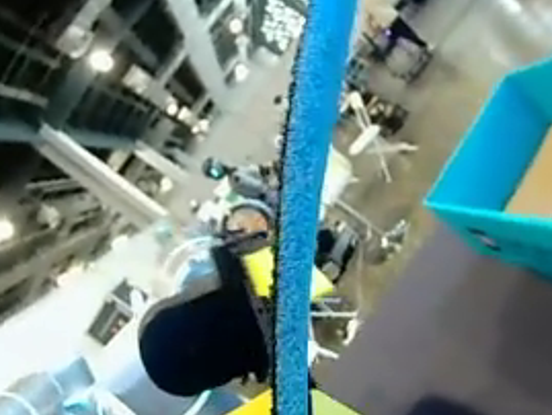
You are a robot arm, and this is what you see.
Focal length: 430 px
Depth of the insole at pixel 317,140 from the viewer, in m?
0.06 m
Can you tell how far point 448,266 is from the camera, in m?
0.76 m
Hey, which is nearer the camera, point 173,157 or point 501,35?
point 501,35
